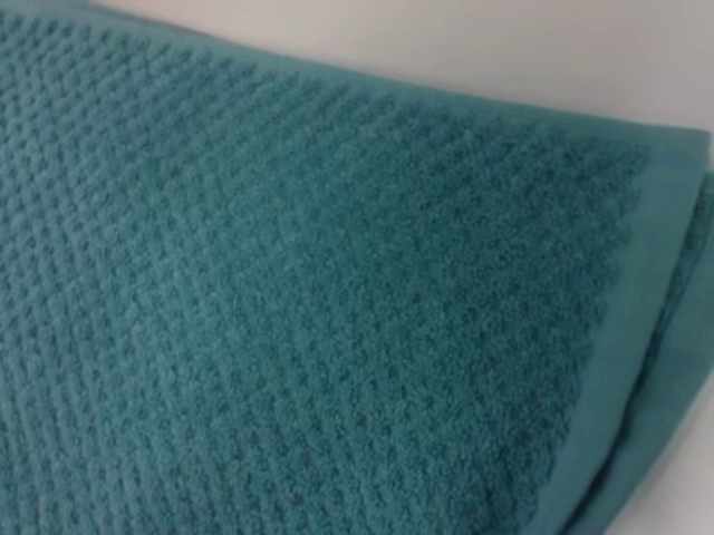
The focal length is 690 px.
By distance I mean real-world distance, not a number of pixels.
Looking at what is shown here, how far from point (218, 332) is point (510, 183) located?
10.0 cm

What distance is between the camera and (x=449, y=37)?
0.688ft

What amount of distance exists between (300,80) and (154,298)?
3.23 inches

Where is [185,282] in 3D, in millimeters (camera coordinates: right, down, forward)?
(-48, 7, 218)

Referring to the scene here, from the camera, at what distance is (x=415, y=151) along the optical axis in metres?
0.21

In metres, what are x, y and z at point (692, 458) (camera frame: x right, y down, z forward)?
(0.102, 0.057, 0.202)

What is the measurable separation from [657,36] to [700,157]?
0.123 feet

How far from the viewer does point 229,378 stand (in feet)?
0.71

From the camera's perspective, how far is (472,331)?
0.21m

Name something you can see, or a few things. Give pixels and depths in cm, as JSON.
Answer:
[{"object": "towel", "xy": [301, 290], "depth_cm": 21.4}]

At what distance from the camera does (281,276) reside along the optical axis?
21.5cm

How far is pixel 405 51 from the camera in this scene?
211mm

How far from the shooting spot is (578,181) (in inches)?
8.09

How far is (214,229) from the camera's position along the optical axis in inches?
8.57

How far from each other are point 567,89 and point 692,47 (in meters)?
0.04
